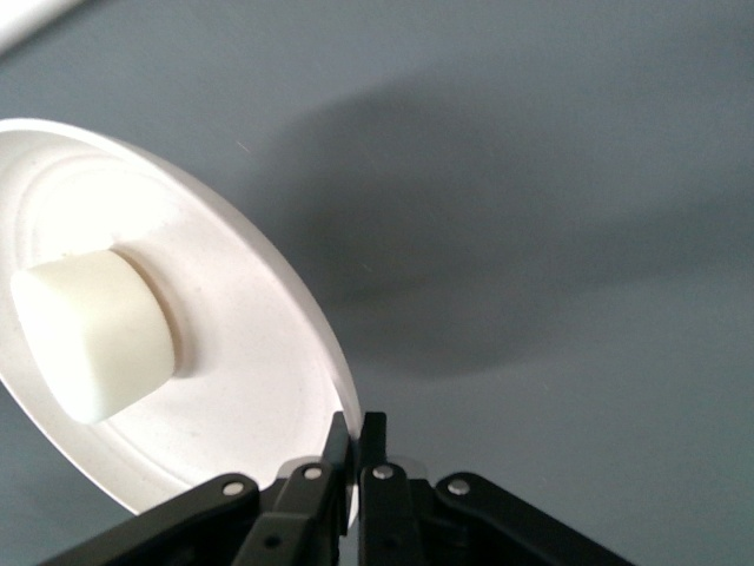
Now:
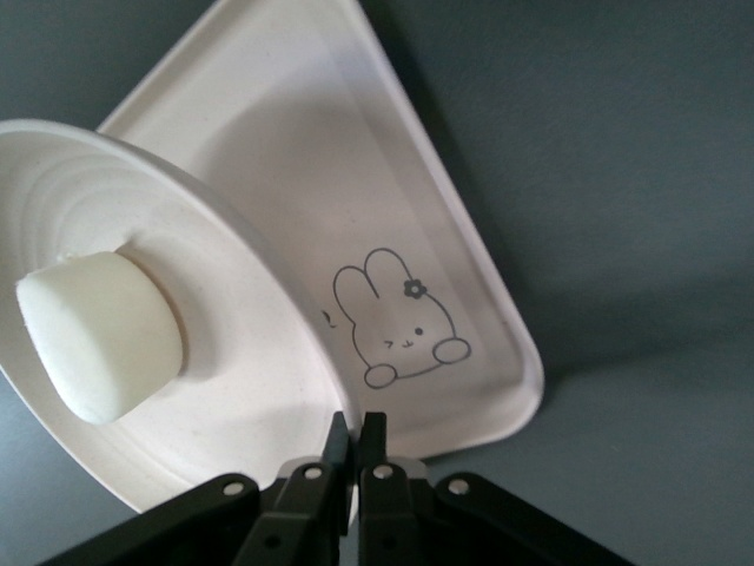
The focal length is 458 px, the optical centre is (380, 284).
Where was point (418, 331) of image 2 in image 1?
out of view
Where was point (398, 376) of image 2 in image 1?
out of view
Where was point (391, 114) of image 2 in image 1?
out of view
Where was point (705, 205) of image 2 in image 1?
out of view
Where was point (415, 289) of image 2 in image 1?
out of view
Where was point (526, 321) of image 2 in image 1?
out of view
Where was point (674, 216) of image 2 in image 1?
out of view
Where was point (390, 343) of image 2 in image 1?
out of view
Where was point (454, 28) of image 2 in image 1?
out of view
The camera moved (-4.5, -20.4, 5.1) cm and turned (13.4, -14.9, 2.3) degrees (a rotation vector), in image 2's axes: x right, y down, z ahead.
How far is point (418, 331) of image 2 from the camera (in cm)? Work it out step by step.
Match in image 1: out of view, so can't triangulate
Depth ~ 20.7 cm
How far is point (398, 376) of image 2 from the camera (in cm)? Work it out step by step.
Match in image 1: out of view, so can't triangulate
Depth ~ 21.9 cm
